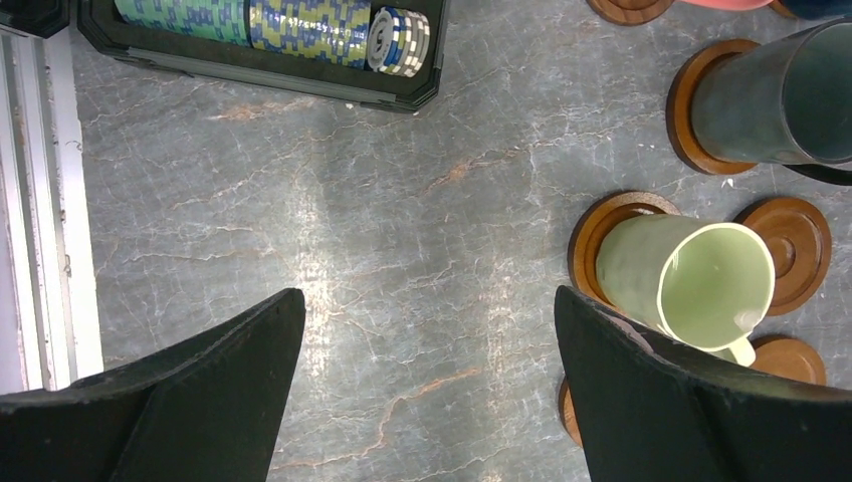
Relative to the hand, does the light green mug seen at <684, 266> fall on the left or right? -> right
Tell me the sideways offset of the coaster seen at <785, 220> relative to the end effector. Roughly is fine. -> right: 0.32 m
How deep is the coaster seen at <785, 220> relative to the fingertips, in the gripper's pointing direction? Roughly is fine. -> ~0.18 m
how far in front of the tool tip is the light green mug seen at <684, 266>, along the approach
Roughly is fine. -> ~0.13 m
